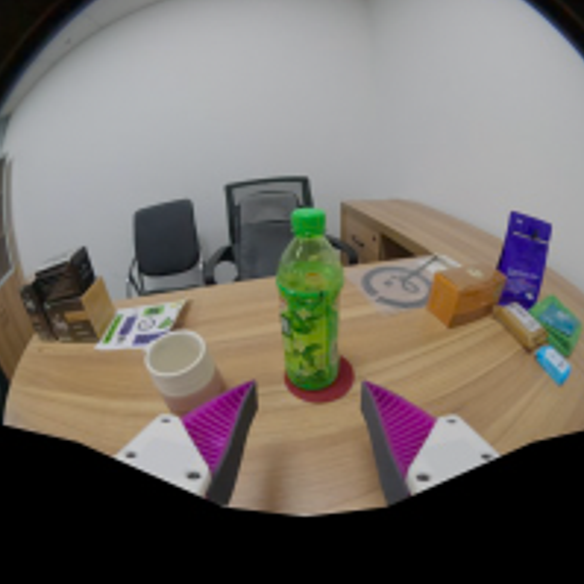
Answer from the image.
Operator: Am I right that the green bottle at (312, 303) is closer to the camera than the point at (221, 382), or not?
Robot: Yep
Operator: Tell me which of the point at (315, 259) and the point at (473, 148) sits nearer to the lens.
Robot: The point at (315, 259) is closer to the camera.
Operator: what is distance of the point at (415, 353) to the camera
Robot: Depth: 12.7 in.
